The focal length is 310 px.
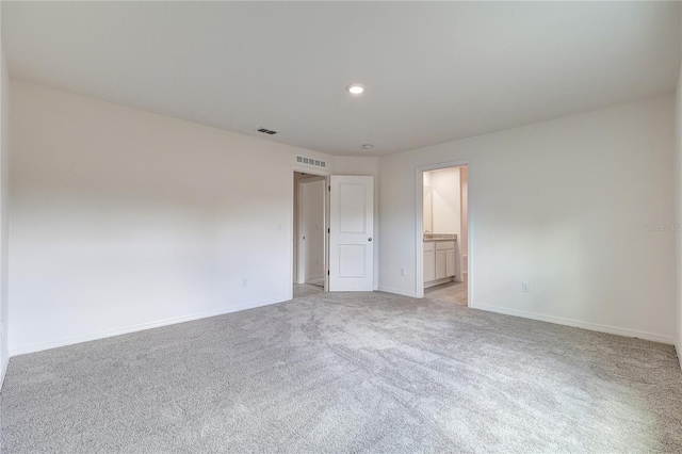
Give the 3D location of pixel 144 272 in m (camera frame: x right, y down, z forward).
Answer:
(-2.13, 0.49, 3.35)

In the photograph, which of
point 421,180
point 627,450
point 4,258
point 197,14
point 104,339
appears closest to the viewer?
point 627,450

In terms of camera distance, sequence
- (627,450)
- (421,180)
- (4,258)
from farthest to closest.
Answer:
1. (421,180)
2. (4,258)
3. (627,450)

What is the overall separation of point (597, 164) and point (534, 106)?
96 centimetres

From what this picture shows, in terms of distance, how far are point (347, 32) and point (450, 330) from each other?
114 inches

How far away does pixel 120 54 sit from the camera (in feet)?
7.50

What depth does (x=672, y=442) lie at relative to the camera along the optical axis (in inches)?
62.1

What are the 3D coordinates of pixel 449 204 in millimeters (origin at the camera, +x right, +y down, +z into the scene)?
(2410, -511, 6895)

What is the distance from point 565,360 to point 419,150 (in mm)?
3389

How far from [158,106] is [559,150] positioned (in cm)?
445

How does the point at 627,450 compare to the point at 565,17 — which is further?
the point at 565,17

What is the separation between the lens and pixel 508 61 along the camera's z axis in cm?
234

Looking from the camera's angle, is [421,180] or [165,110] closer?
[165,110]

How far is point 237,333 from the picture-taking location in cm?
323

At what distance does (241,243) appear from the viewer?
421 cm

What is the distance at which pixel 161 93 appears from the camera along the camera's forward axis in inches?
115

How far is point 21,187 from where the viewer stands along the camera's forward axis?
106 inches

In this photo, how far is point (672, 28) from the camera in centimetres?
196

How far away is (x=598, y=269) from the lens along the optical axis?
329 cm

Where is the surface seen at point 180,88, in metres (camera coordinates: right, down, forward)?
(-1.47, -1.27, 2.84)

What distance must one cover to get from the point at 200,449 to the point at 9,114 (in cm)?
310

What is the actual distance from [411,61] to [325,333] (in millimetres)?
2607

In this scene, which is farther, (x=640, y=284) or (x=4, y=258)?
(x=640, y=284)
